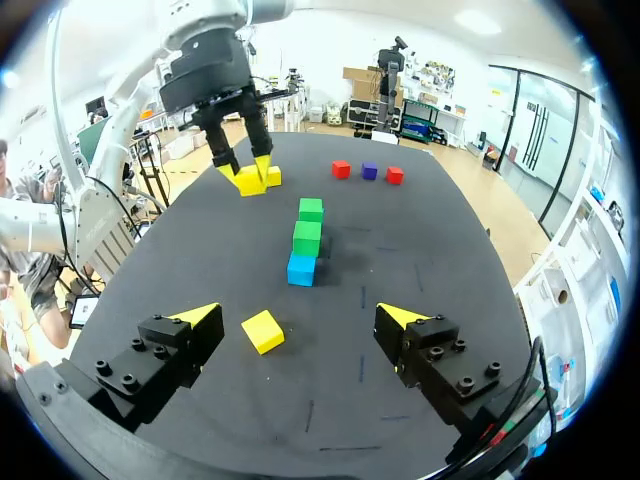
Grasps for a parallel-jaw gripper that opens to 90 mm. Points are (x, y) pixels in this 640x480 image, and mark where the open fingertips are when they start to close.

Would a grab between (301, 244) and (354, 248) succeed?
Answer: No

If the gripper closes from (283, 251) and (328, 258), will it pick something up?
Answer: Yes

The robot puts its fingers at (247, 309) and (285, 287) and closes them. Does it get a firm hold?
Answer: No

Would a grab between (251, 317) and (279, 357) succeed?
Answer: Yes

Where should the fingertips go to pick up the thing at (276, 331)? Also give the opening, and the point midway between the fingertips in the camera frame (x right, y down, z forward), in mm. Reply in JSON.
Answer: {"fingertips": [[244, 348], [286, 324]], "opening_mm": 52, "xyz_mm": [-42, 108, 197]}

